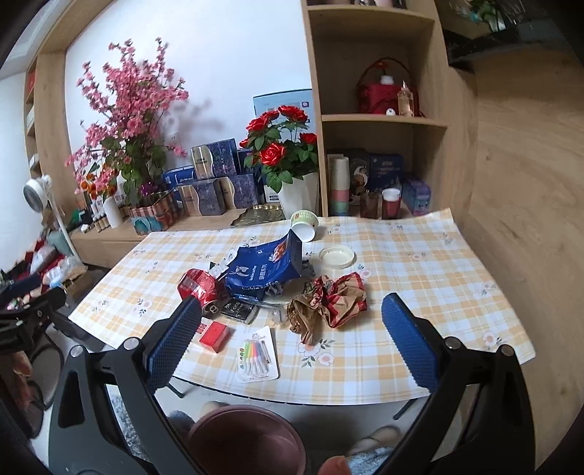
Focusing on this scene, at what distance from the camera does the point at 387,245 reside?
0.608m

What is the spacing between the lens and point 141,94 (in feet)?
2.432

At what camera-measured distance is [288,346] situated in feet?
1.212

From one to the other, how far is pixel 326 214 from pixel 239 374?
565 mm

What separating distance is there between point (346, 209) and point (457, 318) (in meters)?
0.537

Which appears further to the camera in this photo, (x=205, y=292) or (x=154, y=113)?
(x=154, y=113)

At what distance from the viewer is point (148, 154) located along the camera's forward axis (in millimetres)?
1008

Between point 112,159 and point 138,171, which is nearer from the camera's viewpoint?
point 112,159

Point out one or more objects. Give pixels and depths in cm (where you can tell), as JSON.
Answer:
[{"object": "white lid", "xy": [336, 256], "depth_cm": 59.3}, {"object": "wrapper", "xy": [329, 301], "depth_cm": 40.0}, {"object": "brown bin", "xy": [248, 439]}, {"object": "marker card", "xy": [257, 356], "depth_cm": 35.5}]

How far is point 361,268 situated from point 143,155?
122.4 cm

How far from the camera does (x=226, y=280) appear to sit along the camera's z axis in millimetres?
437

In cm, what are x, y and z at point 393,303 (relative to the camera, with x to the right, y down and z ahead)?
(4.9, 3.3, 9.8)

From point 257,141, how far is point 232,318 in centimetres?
50.6

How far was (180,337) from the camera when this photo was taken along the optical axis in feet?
0.274

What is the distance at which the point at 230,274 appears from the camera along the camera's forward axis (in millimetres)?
442

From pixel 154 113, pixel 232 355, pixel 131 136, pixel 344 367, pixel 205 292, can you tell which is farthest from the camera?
pixel 154 113

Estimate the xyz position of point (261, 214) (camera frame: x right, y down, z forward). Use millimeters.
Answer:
(-132, -85, 958)

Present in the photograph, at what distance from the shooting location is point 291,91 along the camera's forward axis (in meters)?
0.810
